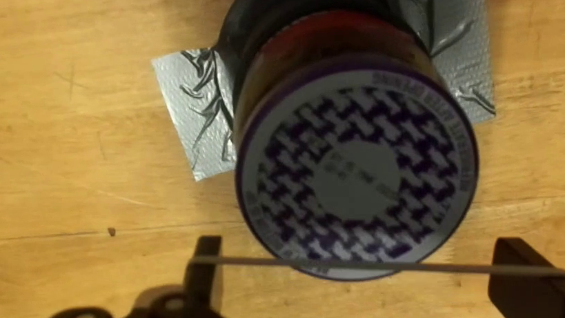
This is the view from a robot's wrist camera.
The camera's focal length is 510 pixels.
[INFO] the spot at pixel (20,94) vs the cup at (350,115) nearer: The cup at (350,115).
